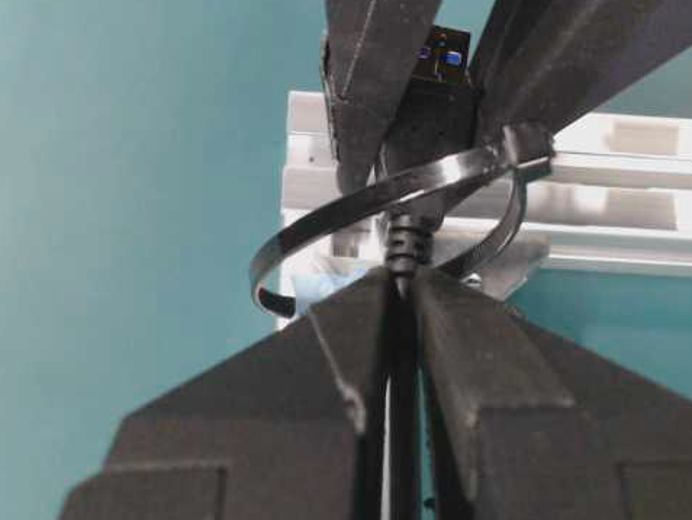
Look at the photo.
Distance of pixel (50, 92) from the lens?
I'd say 23.0 centimeters.
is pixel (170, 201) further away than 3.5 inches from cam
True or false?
true
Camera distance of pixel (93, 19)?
Around 23.6 centimeters.
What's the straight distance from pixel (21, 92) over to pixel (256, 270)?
Somewhere around 10.8 centimeters.
